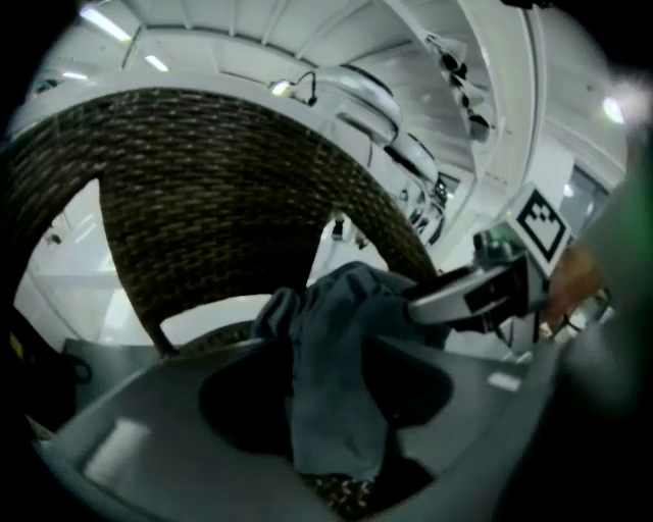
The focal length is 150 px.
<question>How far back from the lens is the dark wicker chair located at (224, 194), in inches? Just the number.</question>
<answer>5.5</answer>
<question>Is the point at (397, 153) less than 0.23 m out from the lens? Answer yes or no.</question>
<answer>No</answer>
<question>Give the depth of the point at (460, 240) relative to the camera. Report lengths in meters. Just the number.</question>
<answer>2.783</answer>
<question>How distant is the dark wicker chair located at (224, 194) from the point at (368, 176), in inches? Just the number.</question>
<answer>7.9</answer>
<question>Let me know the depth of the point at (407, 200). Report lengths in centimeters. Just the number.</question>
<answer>45.8</answer>
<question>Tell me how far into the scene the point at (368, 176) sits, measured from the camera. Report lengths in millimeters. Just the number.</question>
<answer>216</answer>
